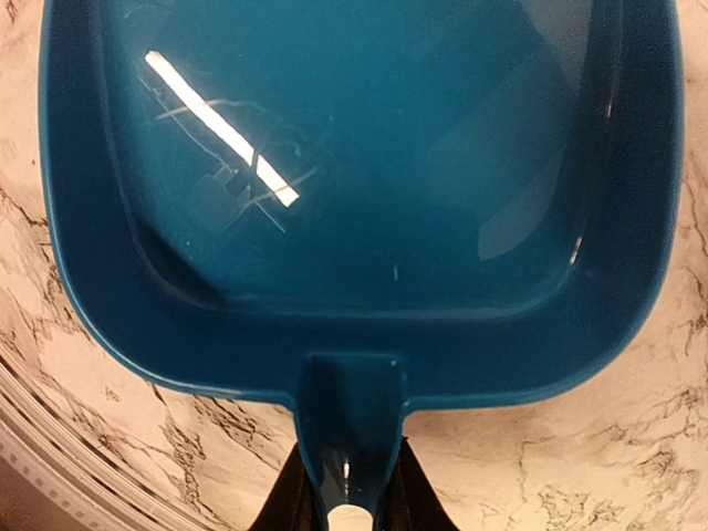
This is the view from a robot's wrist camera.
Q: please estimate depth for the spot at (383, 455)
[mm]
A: 70 mm
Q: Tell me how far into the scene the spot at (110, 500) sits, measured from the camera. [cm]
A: 14.1 cm
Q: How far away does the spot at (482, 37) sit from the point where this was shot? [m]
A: 0.063 m
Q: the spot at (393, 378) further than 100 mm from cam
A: No
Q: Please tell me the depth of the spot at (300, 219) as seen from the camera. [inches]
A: 3.1 in
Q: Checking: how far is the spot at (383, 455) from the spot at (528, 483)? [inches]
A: 3.0 in
